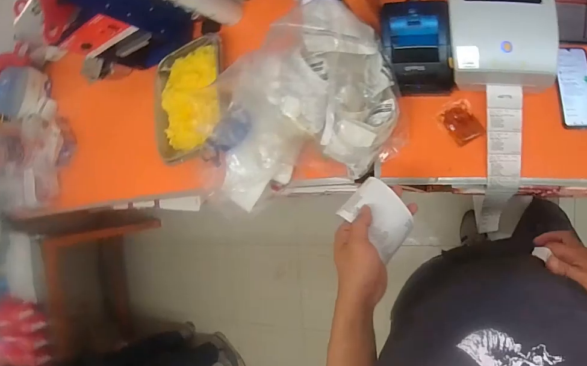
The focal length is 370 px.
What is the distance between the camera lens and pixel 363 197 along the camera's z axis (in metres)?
0.513

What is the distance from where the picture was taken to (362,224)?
0.477 m

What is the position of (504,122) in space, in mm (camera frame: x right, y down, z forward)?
(353, -118, 559)

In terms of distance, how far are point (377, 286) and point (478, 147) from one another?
0.352m

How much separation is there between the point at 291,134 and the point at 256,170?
9.5 cm

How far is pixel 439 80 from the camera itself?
0.628m

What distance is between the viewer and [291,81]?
65.3cm

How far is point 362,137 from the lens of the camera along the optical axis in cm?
62.3

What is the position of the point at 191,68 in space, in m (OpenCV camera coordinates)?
(-0.273, -0.297, 0.902)

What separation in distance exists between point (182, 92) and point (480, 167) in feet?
2.386

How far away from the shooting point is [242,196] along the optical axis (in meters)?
0.720

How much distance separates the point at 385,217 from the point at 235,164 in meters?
0.335

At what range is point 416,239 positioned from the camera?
4.628 feet

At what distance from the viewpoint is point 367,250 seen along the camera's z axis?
0.455m

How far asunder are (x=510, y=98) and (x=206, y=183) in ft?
2.081

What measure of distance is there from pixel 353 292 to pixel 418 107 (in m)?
0.401

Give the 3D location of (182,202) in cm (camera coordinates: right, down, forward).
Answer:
(-34.9, 5.0, 112.8)

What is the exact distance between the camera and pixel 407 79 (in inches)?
25.68
